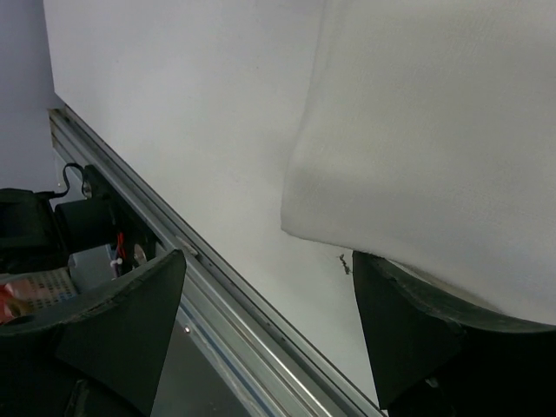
farther from viewpoint point (62,327) vs point (484,293) = point (484,293)
depth to point (124,162) (centimetres) = 40.4
point (142,201) camera range (centimetres) = 39.8
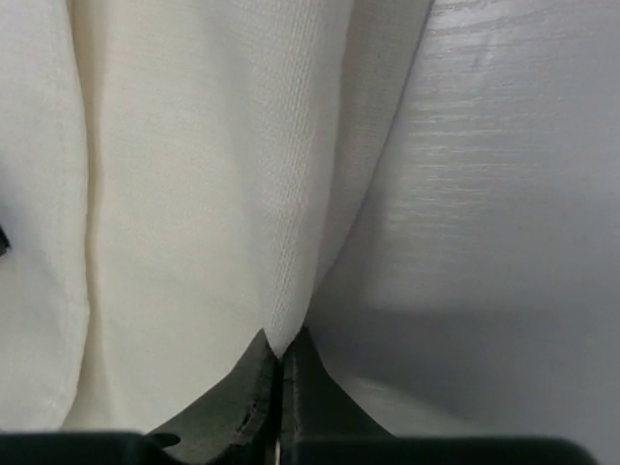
farther from viewpoint point (541,50) vs point (248,132) = point (248,132)
depth to point (402,167) (centimetres) = 12.1
point (253,198) camera range (centimetres) = 12.8
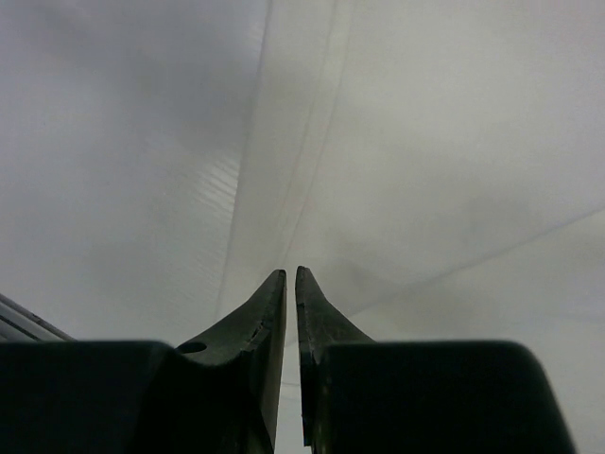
farther from viewpoint point (454,28) vs point (272,315) = point (454,28)
depth to point (102,163) (centimetres) = 21.1
point (61,176) camera range (centimetres) = 21.7
